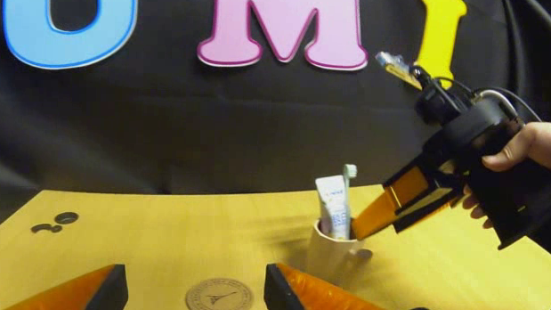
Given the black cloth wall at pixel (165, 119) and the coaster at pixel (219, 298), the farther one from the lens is the black cloth wall.
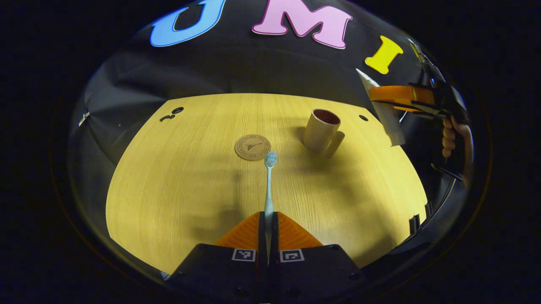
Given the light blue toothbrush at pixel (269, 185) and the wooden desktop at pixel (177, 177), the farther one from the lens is the wooden desktop.
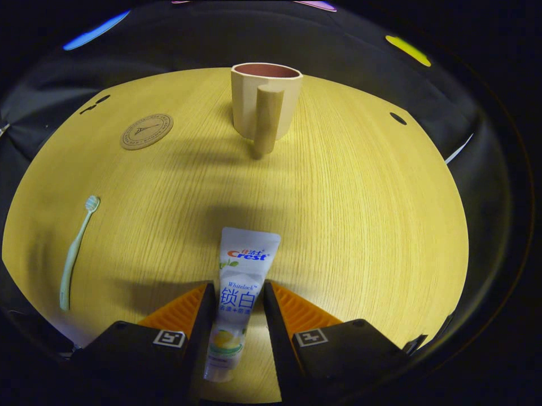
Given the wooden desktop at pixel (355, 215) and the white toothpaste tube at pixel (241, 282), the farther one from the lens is the wooden desktop.
